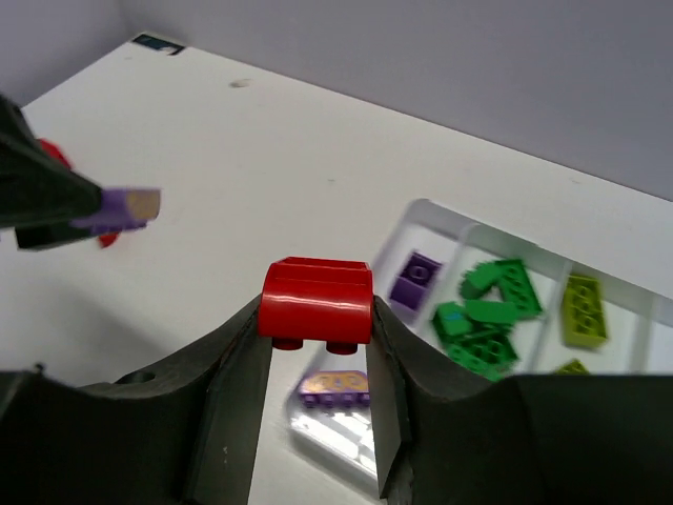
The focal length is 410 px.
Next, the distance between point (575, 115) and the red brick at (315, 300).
Approximately 19.3 in.
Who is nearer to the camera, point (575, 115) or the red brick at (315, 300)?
The red brick at (315, 300).
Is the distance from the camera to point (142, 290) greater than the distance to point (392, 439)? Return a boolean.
True
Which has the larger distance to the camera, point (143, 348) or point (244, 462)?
Point (143, 348).
